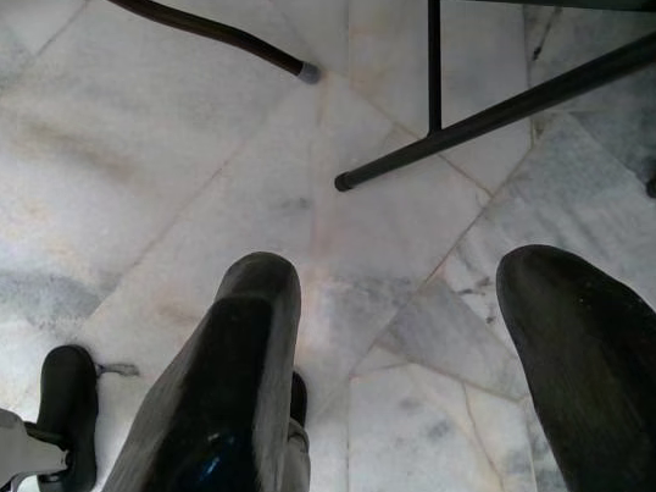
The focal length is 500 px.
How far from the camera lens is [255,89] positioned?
0.689m

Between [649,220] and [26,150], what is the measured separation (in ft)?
2.854

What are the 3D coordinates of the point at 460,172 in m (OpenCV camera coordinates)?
(0.182, -0.100, 0.677)

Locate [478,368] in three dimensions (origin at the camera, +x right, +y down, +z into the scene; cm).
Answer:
(19.8, 16.1, 64.5)

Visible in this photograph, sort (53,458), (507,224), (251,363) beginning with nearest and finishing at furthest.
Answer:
(251,363) < (53,458) < (507,224)

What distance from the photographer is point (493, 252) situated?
66.5 centimetres

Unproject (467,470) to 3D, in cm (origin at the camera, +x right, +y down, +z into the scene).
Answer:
(18.0, 29.1, 63.0)

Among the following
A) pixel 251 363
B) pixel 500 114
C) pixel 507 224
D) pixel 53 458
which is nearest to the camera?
pixel 251 363

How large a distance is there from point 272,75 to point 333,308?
33.6 centimetres

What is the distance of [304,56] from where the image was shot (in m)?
0.694

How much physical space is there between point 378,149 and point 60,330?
495 mm

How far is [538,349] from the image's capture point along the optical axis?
0.280 ft

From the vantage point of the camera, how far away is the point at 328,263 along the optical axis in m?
0.666

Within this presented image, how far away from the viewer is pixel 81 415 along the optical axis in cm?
60.3

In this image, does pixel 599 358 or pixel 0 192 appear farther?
pixel 0 192

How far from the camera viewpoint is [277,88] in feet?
2.261

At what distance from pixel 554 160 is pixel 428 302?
0.265 meters

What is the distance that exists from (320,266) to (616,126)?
0.459m

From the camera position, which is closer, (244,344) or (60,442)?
(244,344)

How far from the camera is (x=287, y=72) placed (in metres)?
0.691

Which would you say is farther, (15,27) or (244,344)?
(15,27)

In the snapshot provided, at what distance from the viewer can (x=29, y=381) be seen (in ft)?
2.128

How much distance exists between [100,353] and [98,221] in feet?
0.585
